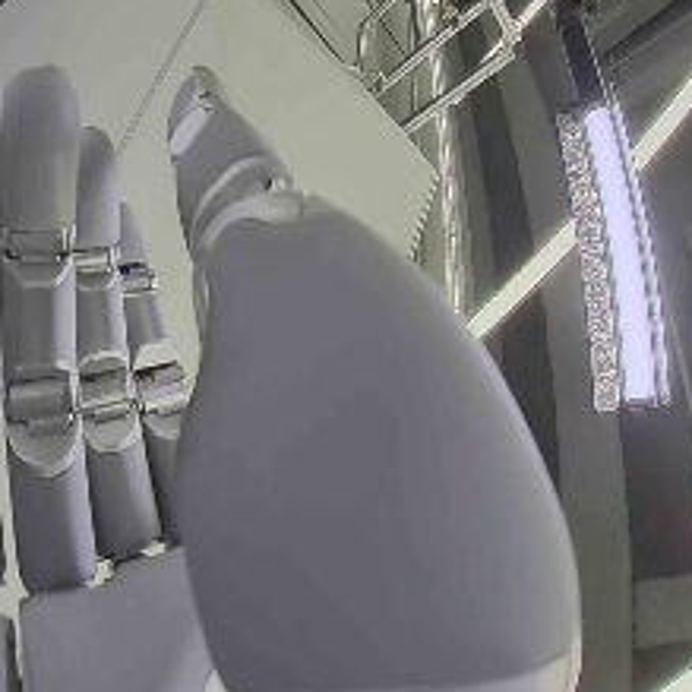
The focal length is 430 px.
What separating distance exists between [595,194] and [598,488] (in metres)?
1.637

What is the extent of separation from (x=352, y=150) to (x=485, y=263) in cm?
163.9

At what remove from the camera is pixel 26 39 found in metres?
0.738

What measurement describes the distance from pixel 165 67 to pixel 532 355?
82.29 inches

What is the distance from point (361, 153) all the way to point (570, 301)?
1.481 metres

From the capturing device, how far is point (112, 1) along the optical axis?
882 millimetres

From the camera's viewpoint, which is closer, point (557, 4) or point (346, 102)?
point (557, 4)

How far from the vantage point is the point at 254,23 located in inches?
43.29

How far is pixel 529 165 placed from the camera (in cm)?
263.0

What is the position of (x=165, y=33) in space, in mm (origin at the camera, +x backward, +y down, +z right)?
(-1017, -730, -493)

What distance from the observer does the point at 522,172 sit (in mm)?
2659

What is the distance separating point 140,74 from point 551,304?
2181mm

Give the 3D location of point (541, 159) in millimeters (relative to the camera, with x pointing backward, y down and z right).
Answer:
(-2571, -912, 1305)

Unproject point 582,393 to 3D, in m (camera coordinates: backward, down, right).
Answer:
(-2.013, 0.204, 1.184)

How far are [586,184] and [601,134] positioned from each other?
7.3cm

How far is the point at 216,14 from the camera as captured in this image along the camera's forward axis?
105.4 cm

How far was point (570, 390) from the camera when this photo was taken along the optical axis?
207.1cm

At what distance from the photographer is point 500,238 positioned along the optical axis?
2.645 meters

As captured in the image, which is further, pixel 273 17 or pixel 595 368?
pixel 273 17

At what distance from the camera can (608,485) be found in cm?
179.8
